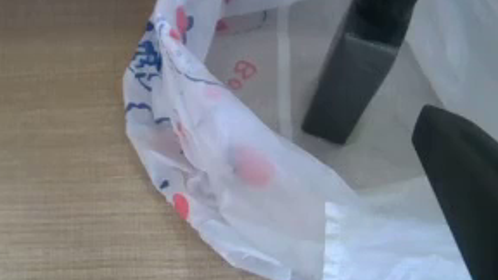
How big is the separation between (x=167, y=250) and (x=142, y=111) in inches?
3.60

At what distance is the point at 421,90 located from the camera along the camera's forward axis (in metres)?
0.44

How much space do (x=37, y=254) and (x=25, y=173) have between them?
0.185 feet

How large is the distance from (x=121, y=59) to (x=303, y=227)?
0.638 feet

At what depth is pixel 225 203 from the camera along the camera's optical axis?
309 millimetres

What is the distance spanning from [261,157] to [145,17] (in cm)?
19.3

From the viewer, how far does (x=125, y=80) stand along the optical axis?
0.37 meters

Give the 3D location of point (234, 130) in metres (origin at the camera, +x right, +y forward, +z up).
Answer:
(-0.008, 0.307, 0.005)

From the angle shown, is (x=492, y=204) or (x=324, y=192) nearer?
(x=492, y=204)

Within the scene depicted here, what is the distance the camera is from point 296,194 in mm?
288

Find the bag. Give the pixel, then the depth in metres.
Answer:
[415, 239], 0.286 metres

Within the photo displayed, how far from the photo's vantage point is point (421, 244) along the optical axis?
287 millimetres

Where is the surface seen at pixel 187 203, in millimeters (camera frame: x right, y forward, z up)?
(-35, 326, -36)

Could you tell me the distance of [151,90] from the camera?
14.52 inches

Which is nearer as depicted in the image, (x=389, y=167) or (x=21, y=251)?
(x=21, y=251)

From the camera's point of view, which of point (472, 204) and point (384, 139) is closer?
point (472, 204)

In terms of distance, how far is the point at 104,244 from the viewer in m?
0.33

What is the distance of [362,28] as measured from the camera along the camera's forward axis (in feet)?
1.09
